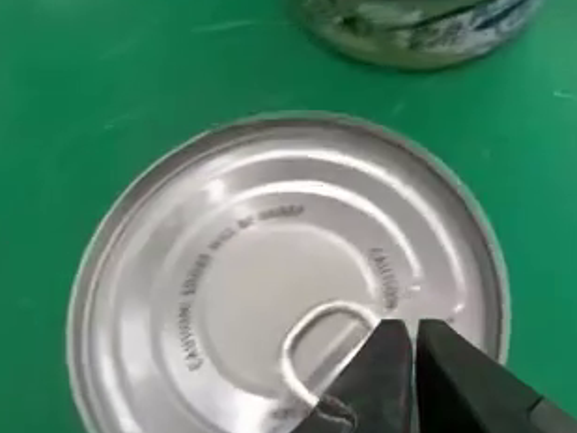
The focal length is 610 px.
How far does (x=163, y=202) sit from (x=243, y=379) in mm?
40

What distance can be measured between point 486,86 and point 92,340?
0.400 feet

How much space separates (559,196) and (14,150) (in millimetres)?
151

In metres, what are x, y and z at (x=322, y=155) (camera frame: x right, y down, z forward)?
(0.007, -0.013, 0.130)

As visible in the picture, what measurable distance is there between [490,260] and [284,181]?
4.6cm

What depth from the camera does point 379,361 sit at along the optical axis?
3.32 inches

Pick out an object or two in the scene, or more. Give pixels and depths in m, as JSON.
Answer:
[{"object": "silver-lidded round tin", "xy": [288, 297], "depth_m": 0.121}]

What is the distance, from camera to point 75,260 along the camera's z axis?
0.17 meters

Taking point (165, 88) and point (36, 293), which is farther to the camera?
point (165, 88)

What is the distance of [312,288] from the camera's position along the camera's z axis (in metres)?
0.12

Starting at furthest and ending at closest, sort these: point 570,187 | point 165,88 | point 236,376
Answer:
point 165,88, point 570,187, point 236,376

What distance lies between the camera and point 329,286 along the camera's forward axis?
12.1cm

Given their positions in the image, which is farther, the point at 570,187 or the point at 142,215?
the point at 570,187

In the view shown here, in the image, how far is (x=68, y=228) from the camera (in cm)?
17.0

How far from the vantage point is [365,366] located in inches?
3.27

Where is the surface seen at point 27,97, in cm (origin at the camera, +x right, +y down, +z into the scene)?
(-7.5, -3.4, 19.0)

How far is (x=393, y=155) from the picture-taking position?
128 mm

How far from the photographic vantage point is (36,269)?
166 millimetres
